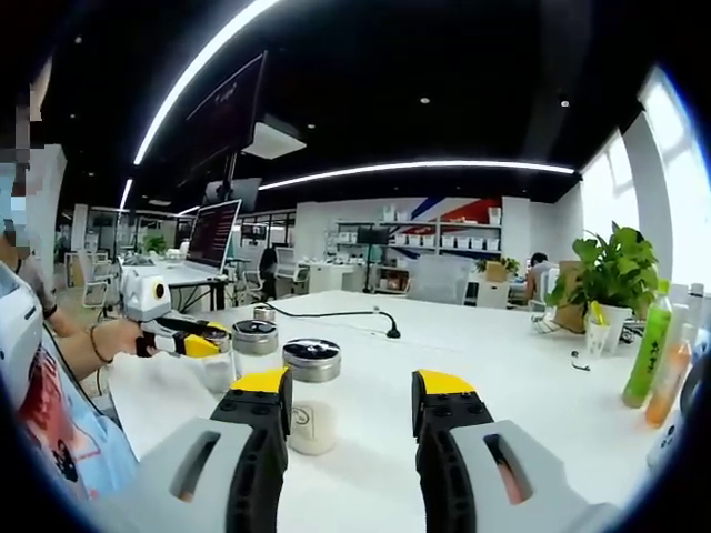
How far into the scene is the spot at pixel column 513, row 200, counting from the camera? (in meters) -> About 4.09 m
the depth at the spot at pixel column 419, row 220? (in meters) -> About 5.13 m
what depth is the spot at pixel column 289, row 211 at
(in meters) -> About 5.61 m
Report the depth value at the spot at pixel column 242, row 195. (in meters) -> About 1.84 m
